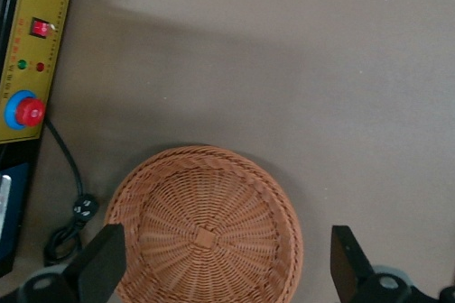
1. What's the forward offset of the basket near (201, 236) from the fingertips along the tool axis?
34.3 centimetres
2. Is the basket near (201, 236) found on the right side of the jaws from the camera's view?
Nope
